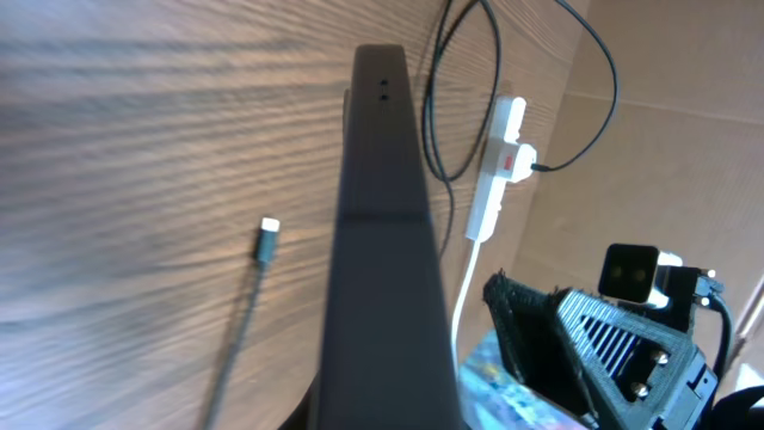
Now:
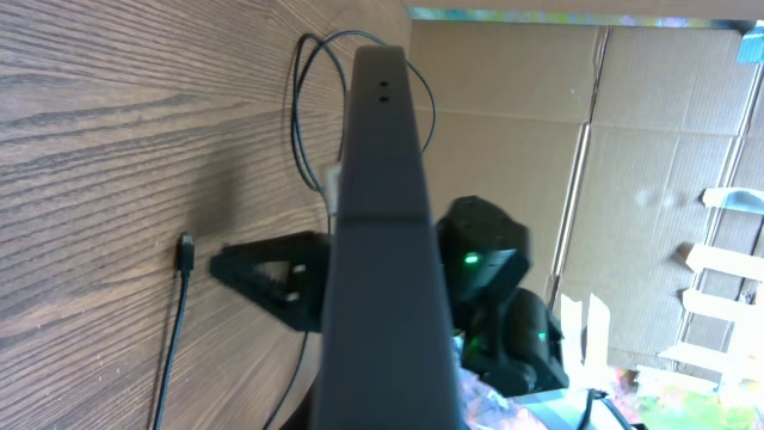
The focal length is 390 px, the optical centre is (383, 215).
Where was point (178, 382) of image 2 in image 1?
[242, 383]
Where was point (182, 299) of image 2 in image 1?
[255, 292]
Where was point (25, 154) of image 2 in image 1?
[60, 93]
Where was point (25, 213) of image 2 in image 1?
[56, 170]
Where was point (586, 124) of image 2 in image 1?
out of view
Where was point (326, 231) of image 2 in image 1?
[445, 227]
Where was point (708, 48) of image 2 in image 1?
out of view
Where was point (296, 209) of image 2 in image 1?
hidden
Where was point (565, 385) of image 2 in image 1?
out of view
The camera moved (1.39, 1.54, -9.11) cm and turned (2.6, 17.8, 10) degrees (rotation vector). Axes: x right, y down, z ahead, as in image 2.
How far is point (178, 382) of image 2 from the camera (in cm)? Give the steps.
In image 1: (242, 383)
Lens distortion: small
With the camera's turn undone = (242, 383) rotated by (-2.6, -17.8, -10) degrees = (119, 475)
Disparity in y = 475 - 382 = 93 px
Pixels from centre = 475 - 215 = 260 px
Depth = (focal length · move down - pixels from centre · move ahead) / disparity = (390 · 1.54 - 260 · (-9.11)) / 93 = (600.6 - (-2368.6)) / 93 = 2969.2 / 93 = 31.9 cm
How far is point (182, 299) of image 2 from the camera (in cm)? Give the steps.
In image 1: (255, 292)
Lens distortion: small
With the camera's turn undone = (255, 292) rotated by (-2.6, -17.8, -10) degrees = (119, 362)
Disparity in x = 119 - 182 = -63 px
Pixels from centre = 119 - 383 = -264 px
Depth = (focal length · move right - pixels from centre · move ahead) / disparity = (390 · 1.39 - (-264) · (-9.11)) / (-63) = (542.1 - 2405.04) / (-63) = -1862.94 / (-63) = 29.6 cm
